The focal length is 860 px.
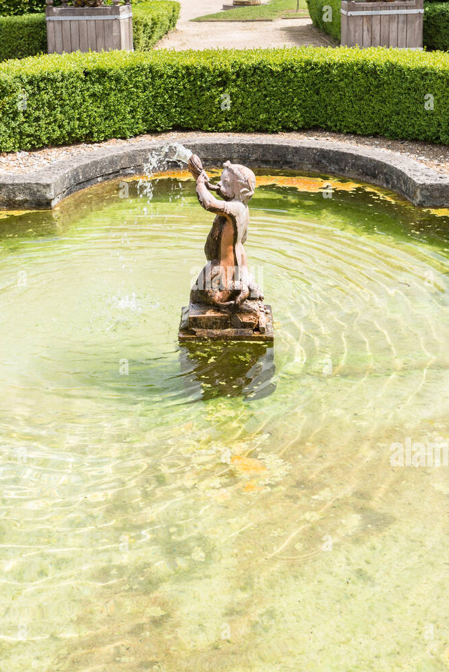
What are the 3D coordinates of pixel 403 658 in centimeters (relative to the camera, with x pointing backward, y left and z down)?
(-338, -70, 126)

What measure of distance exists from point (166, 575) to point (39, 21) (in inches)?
504

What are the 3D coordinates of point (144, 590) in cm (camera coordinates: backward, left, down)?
(-375, 35, 110)

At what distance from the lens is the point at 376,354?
18.8 ft

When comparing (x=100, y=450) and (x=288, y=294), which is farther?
(x=288, y=294)

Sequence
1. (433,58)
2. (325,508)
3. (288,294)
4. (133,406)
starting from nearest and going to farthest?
1. (325,508)
2. (133,406)
3. (288,294)
4. (433,58)

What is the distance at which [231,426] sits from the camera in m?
4.97

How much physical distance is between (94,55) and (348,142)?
3.60 metres

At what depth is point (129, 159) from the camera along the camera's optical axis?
999 cm

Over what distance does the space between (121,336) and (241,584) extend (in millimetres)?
2692

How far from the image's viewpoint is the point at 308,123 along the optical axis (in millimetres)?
11139

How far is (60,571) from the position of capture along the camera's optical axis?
388 cm

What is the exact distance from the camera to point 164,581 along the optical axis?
3798 mm

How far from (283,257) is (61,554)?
400 cm

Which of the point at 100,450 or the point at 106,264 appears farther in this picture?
the point at 106,264

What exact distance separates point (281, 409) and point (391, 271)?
2.40 meters

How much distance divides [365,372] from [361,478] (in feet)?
3.88

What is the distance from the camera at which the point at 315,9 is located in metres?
17.9

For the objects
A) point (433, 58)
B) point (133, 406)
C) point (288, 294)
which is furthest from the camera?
point (433, 58)

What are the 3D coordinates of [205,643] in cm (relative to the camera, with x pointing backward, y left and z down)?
(-347, 7, 123)

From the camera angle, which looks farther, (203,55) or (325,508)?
(203,55)

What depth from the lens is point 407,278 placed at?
6915mm

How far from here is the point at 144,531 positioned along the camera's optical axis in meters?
4.11
